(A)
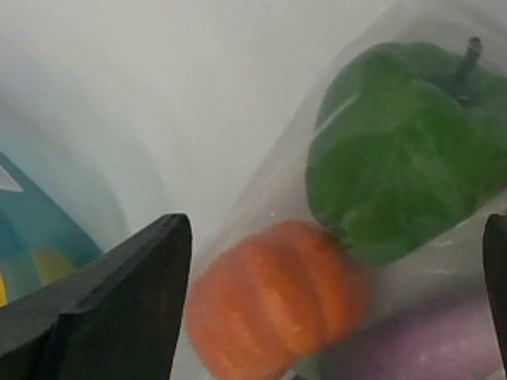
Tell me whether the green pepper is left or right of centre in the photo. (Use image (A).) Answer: Right
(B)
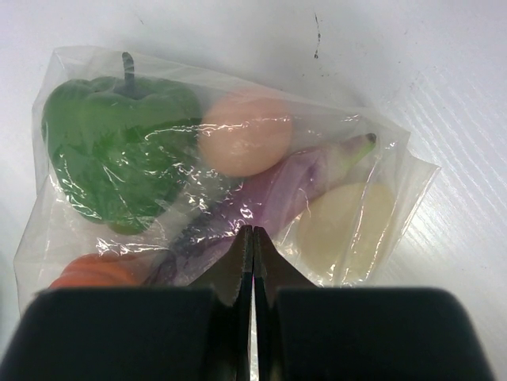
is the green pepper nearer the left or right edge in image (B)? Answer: Left
